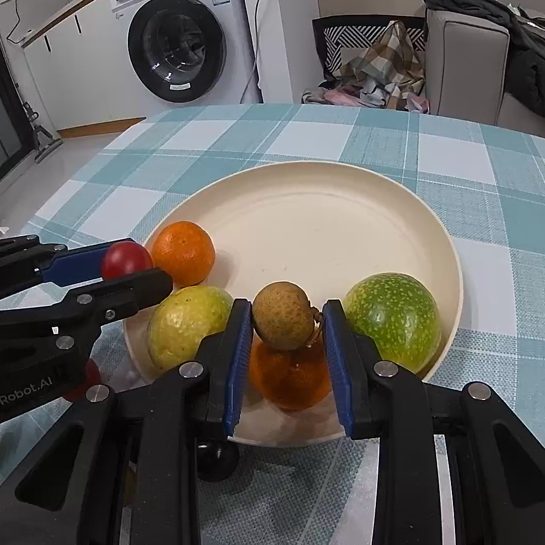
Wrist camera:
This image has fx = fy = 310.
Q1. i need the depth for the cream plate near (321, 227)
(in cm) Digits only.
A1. 21.7

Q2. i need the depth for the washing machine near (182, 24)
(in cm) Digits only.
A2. 113.2

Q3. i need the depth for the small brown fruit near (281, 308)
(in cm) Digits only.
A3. 10.8

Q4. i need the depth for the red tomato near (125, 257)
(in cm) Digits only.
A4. 14.7

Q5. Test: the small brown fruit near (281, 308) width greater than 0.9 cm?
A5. Yes.

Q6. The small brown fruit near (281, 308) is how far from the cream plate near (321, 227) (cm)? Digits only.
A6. 11.6

